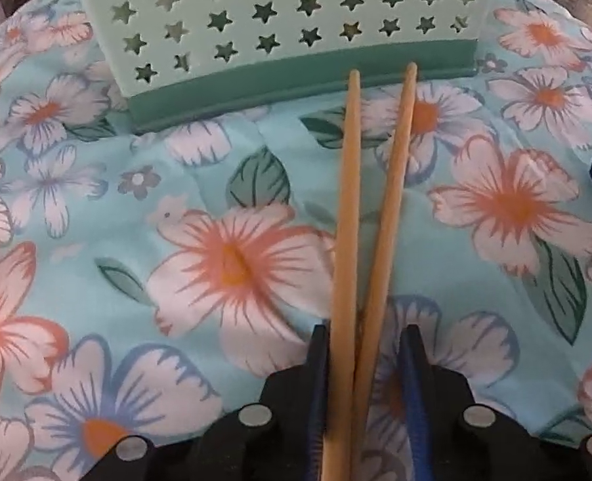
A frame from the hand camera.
Input: If I drew a straight line from the spot at [458, 41] to the spot at [148, 110], how long would it be? Give it in inches. Reply in plain English.
Output: Roughly 5.8 inches.
Input: What is the distance between the spot at [545, 81] and the spot at [268, 275], measured point to point? Give it in inches. Reply in plain English.
Output: roughly 6.5 inches
Input: Ranking the spot at [268, 275] and the spot at [545, 81] by distance from the camera, which comes out farther? Reply in plain English.
Output: The spot at [545, 81] is the farther one.
Input: is the spot at [32, 212] behind the spot at [458, 41] depth-wise
Yes or no?
Output: No.
Input: Quick check: how far is the spot at [249, 207] from the spot at [126, 394]? Give it in inches. Reply in plain English.
Output: roughly 2.9 inches
Input: What's the distance from my viewpoint to the spot at [249, 207]? Give it in inches. Reply in plain English.
Output: The camera is 5.4 inches from the spot at [249, 207].
Input: Which has the larger distance to the camera, the spot at [148, 110] or the spot at [126, 394]? Reply in plain English.
Output: The spot at [148, 110], I'd say.
